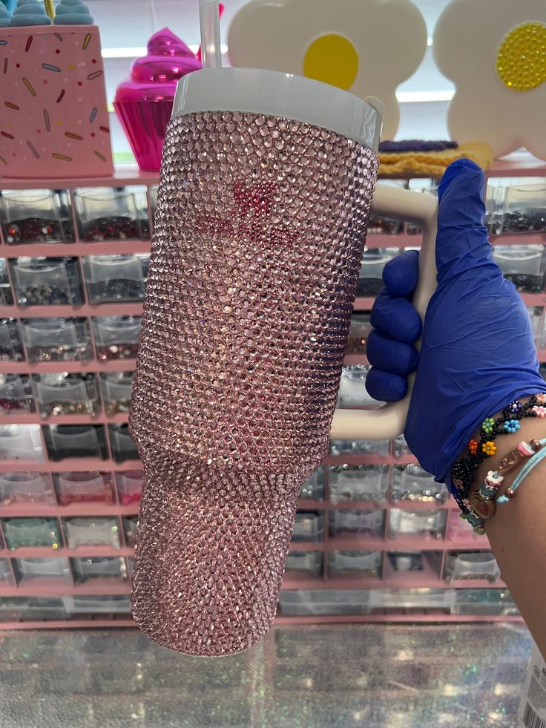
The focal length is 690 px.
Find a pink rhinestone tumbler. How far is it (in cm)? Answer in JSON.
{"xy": [241, 363], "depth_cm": 29.5}
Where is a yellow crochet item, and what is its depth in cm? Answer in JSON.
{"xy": [432, 159], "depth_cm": 51.9}
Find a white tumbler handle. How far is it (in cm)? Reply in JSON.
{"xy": [421, 298], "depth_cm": 40.1}
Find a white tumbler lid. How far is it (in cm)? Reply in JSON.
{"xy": [280, 101], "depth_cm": 28.3}
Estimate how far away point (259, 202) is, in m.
0.287
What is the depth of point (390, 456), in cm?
65.6
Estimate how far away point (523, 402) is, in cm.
37.4
